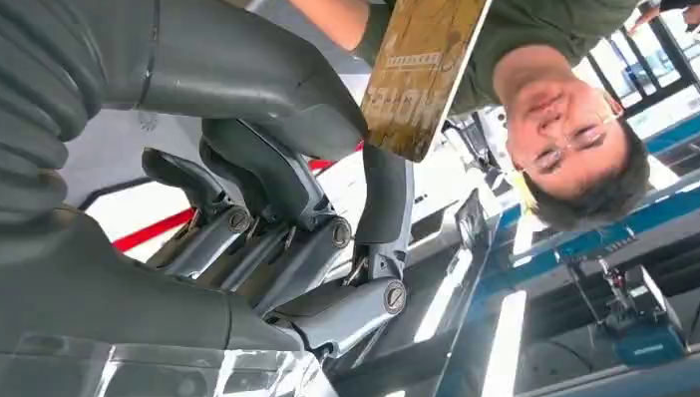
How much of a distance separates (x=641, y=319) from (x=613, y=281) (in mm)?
187

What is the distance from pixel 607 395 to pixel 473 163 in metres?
1.269

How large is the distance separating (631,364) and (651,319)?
8.39 inches

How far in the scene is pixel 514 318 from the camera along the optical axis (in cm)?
324.4

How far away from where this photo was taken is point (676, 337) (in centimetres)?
168.9

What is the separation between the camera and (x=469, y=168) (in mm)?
2123

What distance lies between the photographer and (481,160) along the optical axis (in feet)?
6.865

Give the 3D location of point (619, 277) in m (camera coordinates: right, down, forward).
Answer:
(1.220, 0.359, 1.886)

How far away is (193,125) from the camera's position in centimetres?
138.3

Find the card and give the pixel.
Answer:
[429,45]

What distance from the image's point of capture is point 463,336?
3325 millimetres

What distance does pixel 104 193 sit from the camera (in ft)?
10.800

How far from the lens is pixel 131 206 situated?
3409 mm

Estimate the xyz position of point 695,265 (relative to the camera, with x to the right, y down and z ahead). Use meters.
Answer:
(2.120, 0.413, 2.535)
